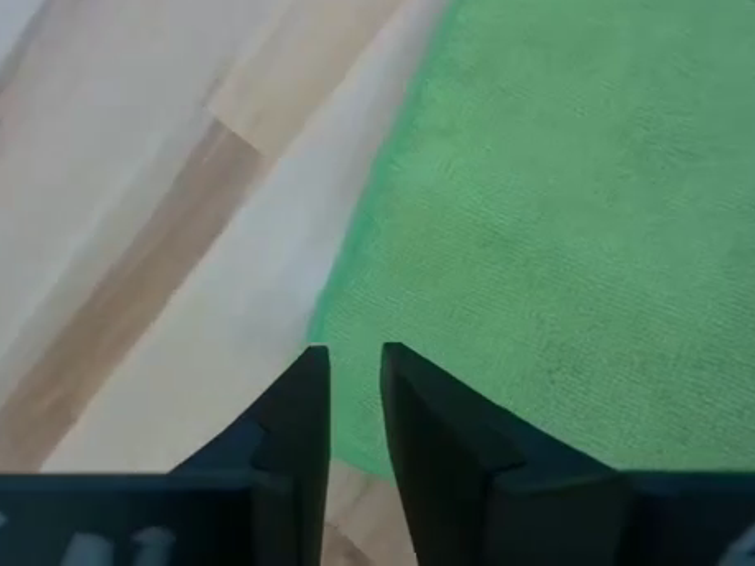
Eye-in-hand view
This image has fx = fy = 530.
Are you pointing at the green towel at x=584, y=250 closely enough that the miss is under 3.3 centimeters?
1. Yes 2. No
2. No
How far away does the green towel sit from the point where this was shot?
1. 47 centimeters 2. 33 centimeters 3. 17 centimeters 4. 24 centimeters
3. 17 centimeters
